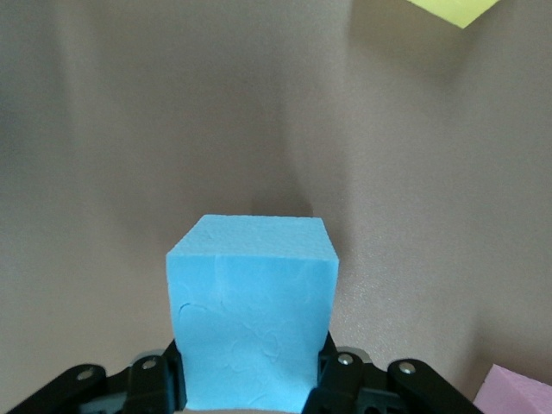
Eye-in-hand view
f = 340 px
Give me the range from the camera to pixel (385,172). About 17.8 centimeters.
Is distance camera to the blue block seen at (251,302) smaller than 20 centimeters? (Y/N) Y
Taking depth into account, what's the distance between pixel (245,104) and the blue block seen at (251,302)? Estimated: 10.8 centimeters.
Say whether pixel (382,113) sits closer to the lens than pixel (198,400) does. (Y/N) N
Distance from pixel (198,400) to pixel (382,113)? approx 15.5 centimeters
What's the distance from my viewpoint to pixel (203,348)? 11.5 centimeters or so.
